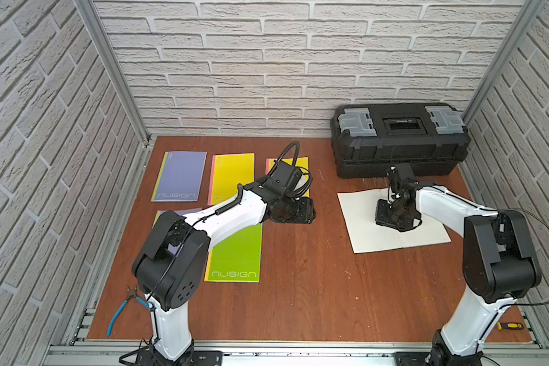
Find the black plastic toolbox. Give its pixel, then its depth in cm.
(369, 139), 99.5 cm
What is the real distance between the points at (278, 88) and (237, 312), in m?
0.709
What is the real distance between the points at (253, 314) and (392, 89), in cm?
83.5
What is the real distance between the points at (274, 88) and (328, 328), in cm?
75.1
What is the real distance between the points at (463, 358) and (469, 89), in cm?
84.0
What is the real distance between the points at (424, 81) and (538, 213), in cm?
51.2
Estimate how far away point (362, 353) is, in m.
0.791
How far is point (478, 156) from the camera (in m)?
1.132
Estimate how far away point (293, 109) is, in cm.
118.3
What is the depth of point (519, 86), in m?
0.939
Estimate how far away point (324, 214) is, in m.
1.028
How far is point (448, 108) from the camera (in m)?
1.085
